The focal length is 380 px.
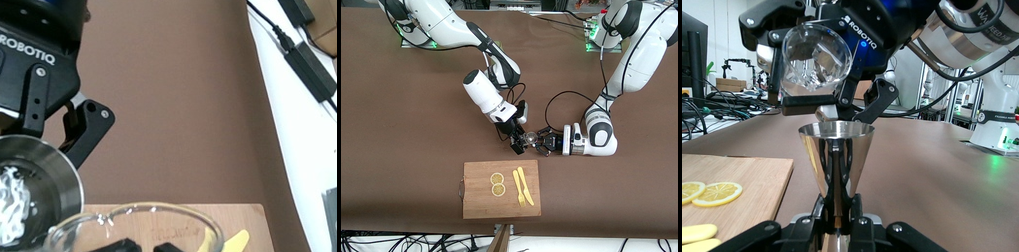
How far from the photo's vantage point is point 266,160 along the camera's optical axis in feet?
1.597

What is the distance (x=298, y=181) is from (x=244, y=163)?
109 mm

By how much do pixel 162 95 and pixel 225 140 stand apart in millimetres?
97

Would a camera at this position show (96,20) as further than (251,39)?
No

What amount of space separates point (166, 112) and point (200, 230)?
0.276 metres

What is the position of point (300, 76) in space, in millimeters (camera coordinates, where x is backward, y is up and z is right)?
(-641, 87, 228)

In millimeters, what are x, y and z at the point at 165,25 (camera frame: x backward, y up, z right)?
(-473, 128, -3)

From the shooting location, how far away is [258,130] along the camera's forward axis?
1.649 ft

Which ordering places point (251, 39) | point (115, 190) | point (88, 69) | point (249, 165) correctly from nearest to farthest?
point (115, 190) → point (88, 69) → point (249, 165) → point (251, 39)

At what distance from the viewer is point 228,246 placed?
0.361m

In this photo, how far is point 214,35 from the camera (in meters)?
0.531

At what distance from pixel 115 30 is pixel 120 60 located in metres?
0.039

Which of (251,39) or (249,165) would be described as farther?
(251,39)

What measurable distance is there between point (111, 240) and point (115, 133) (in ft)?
0.722

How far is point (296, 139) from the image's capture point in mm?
557

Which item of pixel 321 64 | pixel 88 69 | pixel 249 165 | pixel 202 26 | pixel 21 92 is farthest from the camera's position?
pixel 321 64

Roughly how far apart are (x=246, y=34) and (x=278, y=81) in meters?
0.091

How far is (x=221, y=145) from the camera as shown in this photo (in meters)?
0.445

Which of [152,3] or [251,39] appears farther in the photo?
[251,39]

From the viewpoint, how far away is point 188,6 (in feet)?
1.711

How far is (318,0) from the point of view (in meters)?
0.728

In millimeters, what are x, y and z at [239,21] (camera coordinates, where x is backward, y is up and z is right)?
(-590, 167, 113)

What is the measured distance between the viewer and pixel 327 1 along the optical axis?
2.329 feet
